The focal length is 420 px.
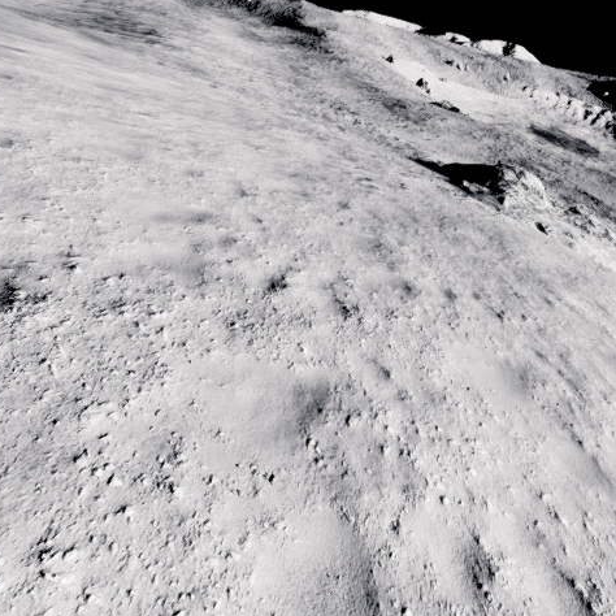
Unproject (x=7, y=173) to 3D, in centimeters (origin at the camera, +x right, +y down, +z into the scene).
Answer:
(-419, -187, 569)

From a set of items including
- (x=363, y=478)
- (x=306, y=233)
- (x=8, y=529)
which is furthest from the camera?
(x=306, y=233)

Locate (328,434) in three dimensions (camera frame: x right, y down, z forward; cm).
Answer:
(19, 122, 399)

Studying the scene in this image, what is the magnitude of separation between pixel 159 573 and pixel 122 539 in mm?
312

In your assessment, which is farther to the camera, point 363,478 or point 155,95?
point 155,95

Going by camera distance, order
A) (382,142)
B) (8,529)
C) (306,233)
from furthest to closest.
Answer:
(382,142)
(306,233)
(8,529)

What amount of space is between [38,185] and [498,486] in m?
6.96

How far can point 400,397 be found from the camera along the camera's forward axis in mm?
4982

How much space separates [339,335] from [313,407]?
1.55 meters

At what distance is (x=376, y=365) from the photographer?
5.34 m

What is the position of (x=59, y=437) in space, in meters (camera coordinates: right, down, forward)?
(-1.80, 0.93, 2.92)

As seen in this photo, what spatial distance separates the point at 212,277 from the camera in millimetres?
5564

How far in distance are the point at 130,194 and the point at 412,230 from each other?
25.6 ft

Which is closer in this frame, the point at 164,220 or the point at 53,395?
the point at 53,395

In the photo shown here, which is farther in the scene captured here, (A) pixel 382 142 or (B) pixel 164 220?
(A) pixel 382 142

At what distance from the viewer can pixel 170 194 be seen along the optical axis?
734cm

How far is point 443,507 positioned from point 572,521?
172cm

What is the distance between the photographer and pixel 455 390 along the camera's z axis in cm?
560

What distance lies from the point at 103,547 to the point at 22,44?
605 inches

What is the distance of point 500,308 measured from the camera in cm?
914

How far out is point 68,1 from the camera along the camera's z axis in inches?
2320

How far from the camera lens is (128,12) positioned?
65.8 meters

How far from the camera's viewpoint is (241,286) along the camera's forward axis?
5660mm
